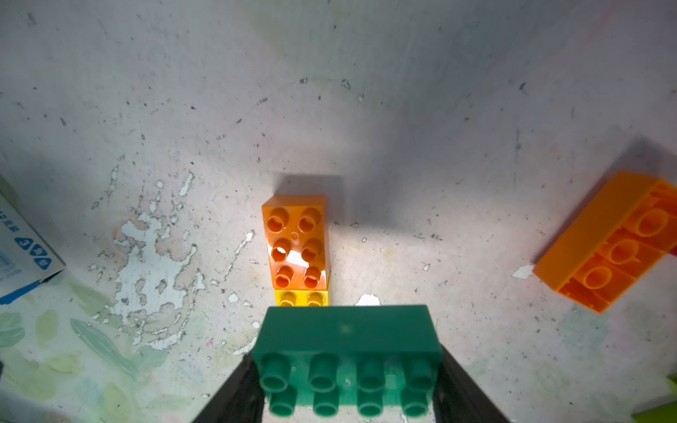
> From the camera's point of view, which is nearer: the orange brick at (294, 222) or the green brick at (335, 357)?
green brick
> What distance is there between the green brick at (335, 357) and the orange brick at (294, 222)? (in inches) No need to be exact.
3
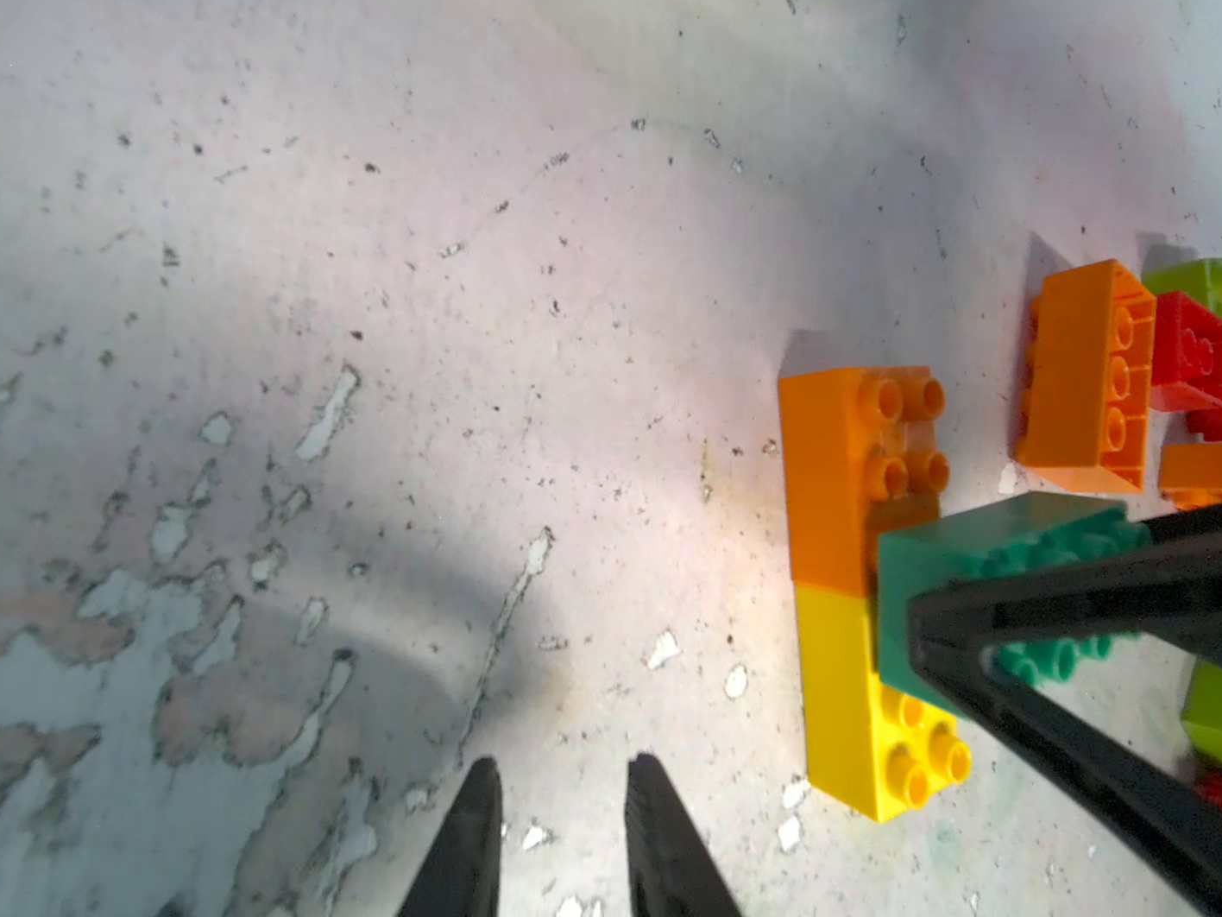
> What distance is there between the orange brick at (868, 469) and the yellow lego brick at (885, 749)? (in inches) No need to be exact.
2
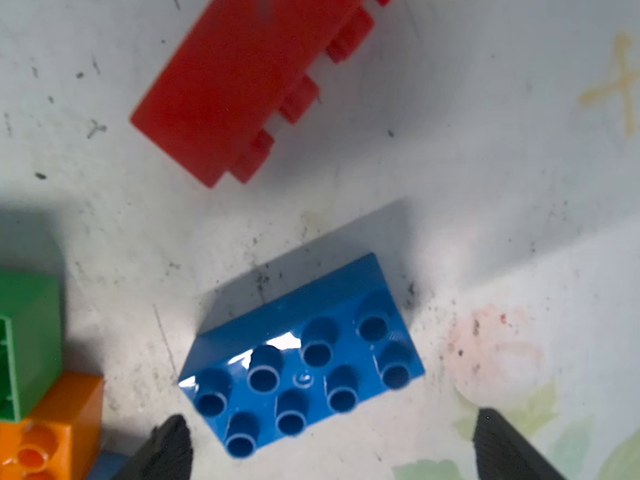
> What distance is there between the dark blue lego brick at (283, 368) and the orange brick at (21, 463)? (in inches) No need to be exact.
3
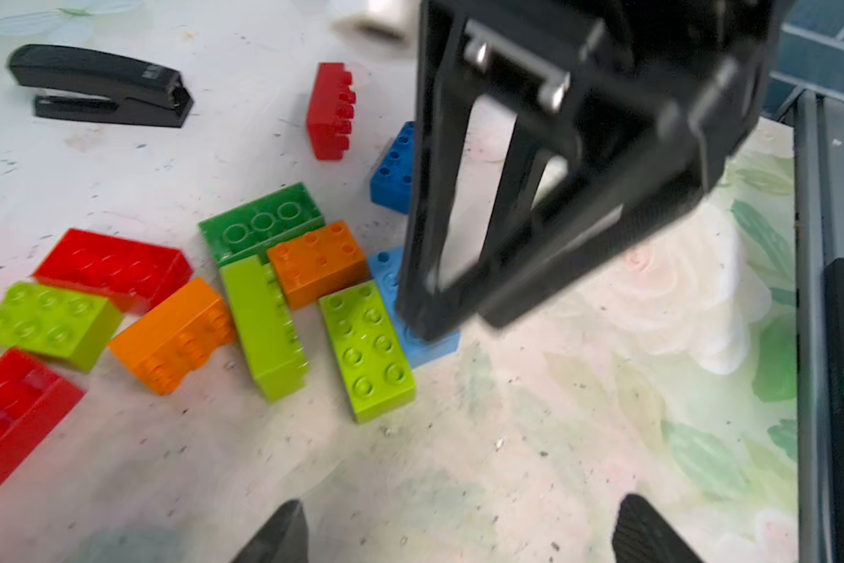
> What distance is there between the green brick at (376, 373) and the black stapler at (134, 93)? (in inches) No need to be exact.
10
